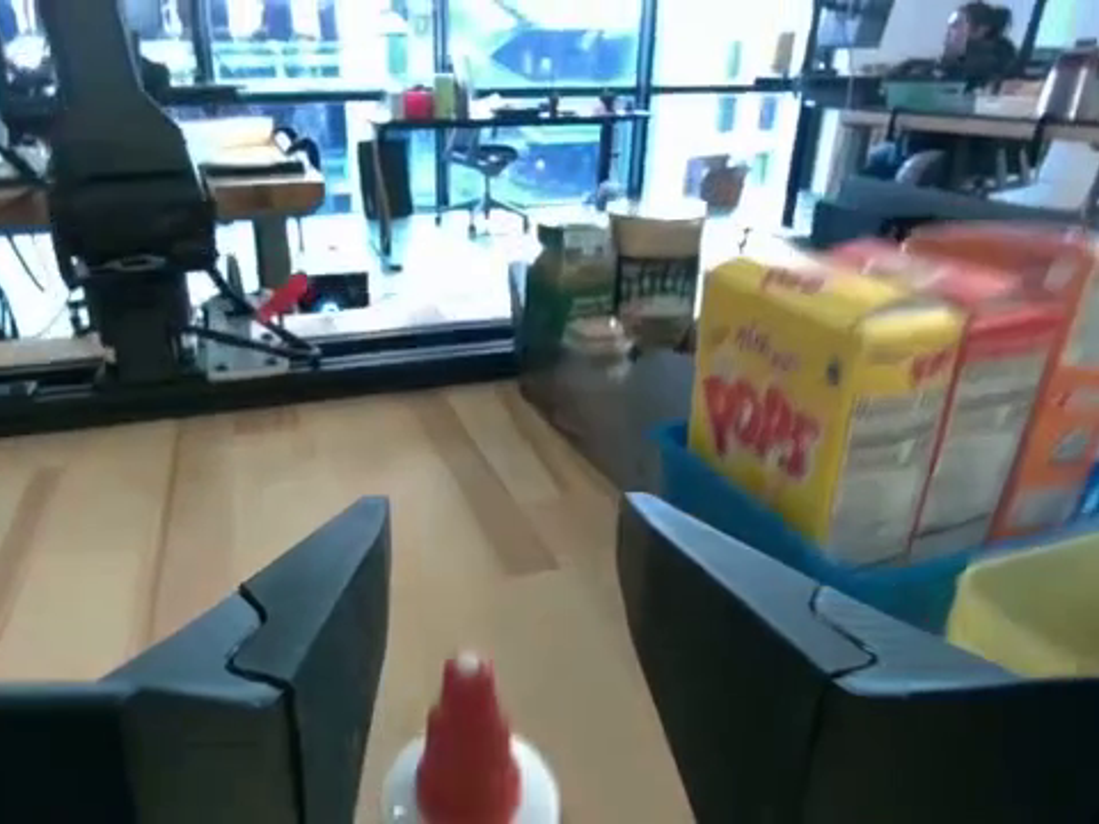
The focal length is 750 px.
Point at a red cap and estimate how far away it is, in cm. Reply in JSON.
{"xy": [465, 767], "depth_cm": 9.1}
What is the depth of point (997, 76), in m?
2.396
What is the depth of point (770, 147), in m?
3.653
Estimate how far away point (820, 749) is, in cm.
6.2
